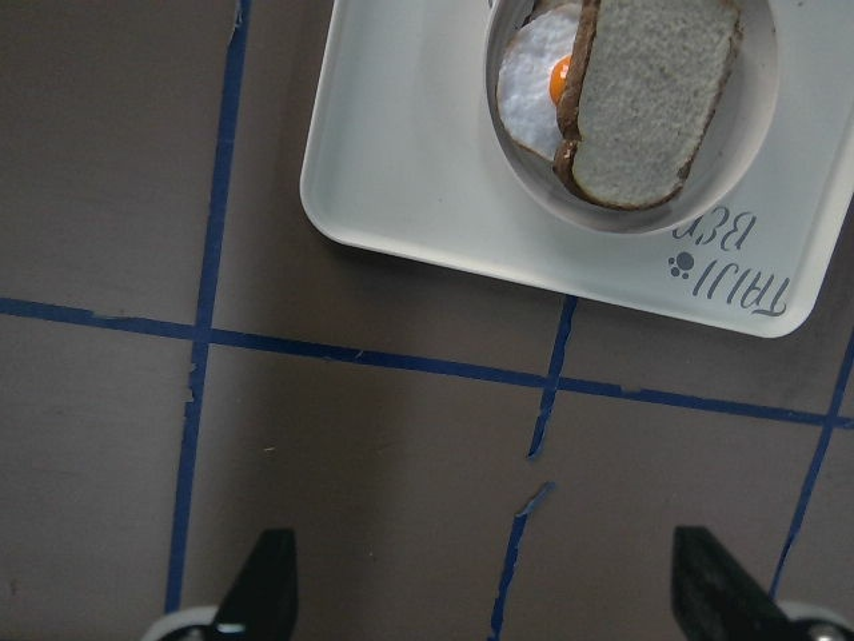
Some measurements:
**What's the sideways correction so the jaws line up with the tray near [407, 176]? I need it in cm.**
2.9 centimetres left

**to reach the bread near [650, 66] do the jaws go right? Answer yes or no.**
yes

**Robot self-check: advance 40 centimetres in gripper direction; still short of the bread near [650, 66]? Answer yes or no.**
no

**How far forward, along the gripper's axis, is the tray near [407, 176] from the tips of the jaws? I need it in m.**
0.282 metres

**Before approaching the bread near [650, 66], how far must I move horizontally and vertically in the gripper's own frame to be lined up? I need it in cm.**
10.8 centimetres right / 17.8 centimetres up

